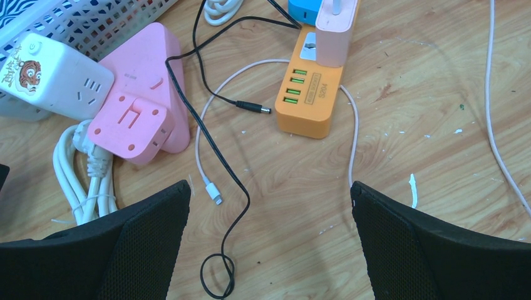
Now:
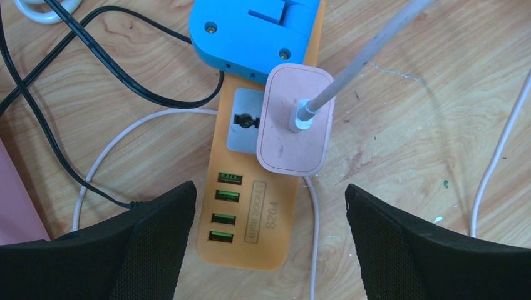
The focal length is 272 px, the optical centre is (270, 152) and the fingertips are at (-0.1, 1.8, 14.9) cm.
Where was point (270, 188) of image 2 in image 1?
[323, 77]
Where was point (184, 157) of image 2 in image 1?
[271, 84]
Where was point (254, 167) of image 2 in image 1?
[314, 66]
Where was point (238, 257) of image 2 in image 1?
[300, 111]
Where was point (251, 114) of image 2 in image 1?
[314, 42]
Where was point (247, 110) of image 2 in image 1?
[312, 42]
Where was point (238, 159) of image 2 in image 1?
[306, 62]
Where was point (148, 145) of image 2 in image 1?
[252, 78]
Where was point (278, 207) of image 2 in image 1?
[328, 86]
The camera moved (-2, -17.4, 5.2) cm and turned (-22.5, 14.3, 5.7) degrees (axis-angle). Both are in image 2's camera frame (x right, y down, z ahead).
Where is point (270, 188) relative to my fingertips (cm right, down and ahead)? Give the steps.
Match in image 1: (323, 77)
Lens distortion: small
Without the rotation = (323, 77) rotated by (22.5, -14.3, -5.7) degrees = (242, -60)
Parallax in y = -60 - 188 = -248 px
Pixels from centre = -60 - 152 = -212 px
Depth = (focal length * move down - pixels from centre * move ahead) / parallax = (272 * (-17.4) - (-212) * 5.2) / (-248) = (-4732.8 - (-1102.4)) / (-248) = -3630.4 / (-248) = 14.6 cm
Right of the camera = (x - centre x) * depth / focal length = (270 - 270) * 14.6 / 272 = 0.0 cm
Down from the camera = (y - centre y) * depth / focal length = (188 - 152) * 14.6 / 272 = 1.9 cm
From the fingertips = (right, down, depth) - fingertips = (0.0, 1.9, 14.6) - (-0.1, 1.8, 14.9) = (0.1, 0.1, -0.3) cm
If I closed now, would that point be between the fingertips? yes
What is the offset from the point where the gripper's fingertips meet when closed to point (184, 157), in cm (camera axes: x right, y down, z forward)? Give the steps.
Match in image 1: (271, 84)
Lens distortion: small
Without the rotation = (271, 84) rotated by (22.5, -14.3, -5.7) degrees = (179, -51)
Parallax in y = -51 - 157 = -208 px
Pixels from centre = -51 - 152 = -203 px
Depth = (focal length * move down - pixels from centre * move ahead) / parallax = (272 * (-17.4) - (-203) * 5.2) / (-208) = (-4732.8 - (-1055.6)) / (-208) = -3677.2 / (-208) = 17.7 cm
Right of the camera = (x - centre x) * depth / focal length = (184 - 270) * 17.7 / 272 = -5.6 cm
Down from the camera = (y - centre y) * depth / focal length = (157 - 152) * 17.7 / 272 = 0.3 cm
From the fingertips = (right, down, depth) - fingertips = (-5.6, 0.3, 17.7) - (-0.1, 1.8, 14.9) = (-5.5, -1.5, 2.8) cm
If I closed now, would that point be between the fingertips? no
